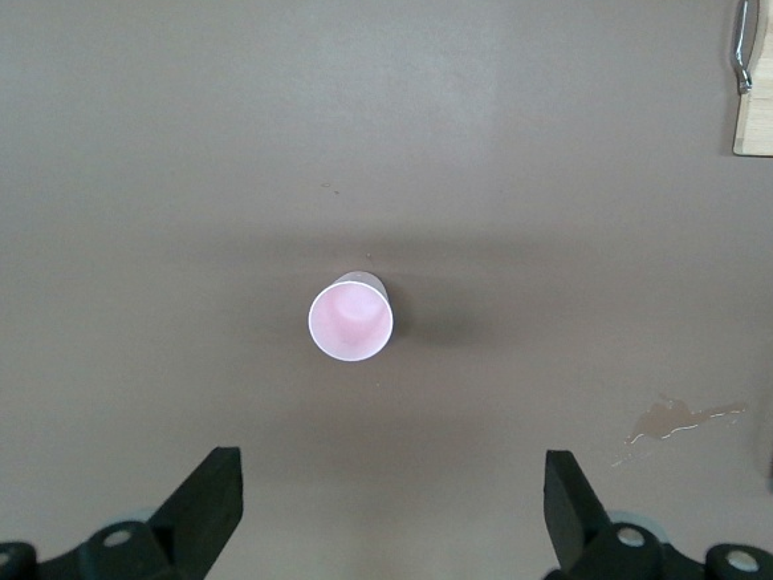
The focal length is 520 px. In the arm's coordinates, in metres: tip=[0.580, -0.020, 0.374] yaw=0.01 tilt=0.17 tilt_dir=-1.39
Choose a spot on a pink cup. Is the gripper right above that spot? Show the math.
Pink cup: pixel (352, 319)
Spot straight below the gripper: (407, 234)
Gap right in the image ≈ -0.061 m
Gap up in the image ≈ -0.088 m
Image right, in the arm's axes = (cos(yaw), sin(yaw)) = (cos(0.01), sin(0.01)) = (1.000, 0.010)
Image up, in the arm's axes = (-sin(yaw), cos(yaw)) = (-0.010, 1.000)
Move = gap right · image right + gap up · image up = -0.061 · (1.000, 0.010) + (-0.088) · (-0.010, 1.000) = (-0.060, -0.089) m
New position = tip + move = (0.580, -0.020) + (-0.060, -0.089) = (0.520, -0.109) m
Distance to move = √((-0.060)² + (-0.089)²) = 0.107 m
Lined up (within 0.02 m)? 0.107 ≥ 0.02, so no
